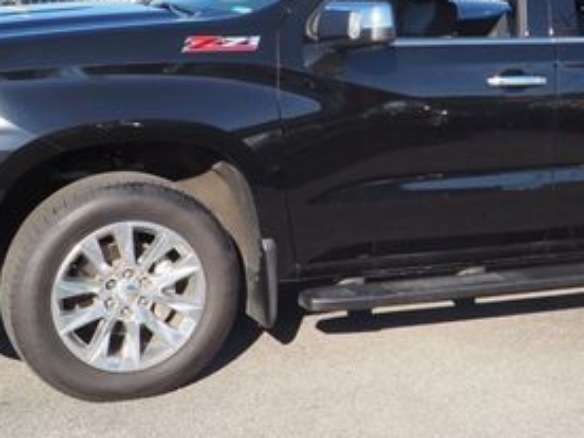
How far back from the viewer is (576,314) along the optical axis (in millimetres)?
5543

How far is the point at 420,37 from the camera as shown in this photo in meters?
4.77

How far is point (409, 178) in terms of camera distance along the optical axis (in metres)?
4.61

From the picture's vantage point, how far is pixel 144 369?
14.7 ft

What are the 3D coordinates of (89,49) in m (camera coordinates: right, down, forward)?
(-0.74, -0.63, 4.27)

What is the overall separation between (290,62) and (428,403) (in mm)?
1428

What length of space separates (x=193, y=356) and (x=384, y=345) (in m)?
1.00

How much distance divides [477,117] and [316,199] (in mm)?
755

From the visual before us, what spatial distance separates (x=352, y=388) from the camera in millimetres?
4653

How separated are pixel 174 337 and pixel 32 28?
130 centimetres

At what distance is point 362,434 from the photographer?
4.21 metres

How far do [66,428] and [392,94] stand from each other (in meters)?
1.74

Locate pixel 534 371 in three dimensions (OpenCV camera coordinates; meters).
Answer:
(1.02, 0.64, 4.78)

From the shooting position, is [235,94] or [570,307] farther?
[570,307]

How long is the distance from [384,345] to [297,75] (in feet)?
4.58

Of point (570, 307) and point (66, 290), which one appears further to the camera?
point (570, 307)

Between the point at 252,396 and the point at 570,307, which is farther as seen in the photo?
the point at 570,307

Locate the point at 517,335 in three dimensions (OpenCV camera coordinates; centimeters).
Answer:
(104, 54, 523)

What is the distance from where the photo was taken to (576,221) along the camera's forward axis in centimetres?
490

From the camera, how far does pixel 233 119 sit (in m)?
4.37

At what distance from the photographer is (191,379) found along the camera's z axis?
4659 millimetres
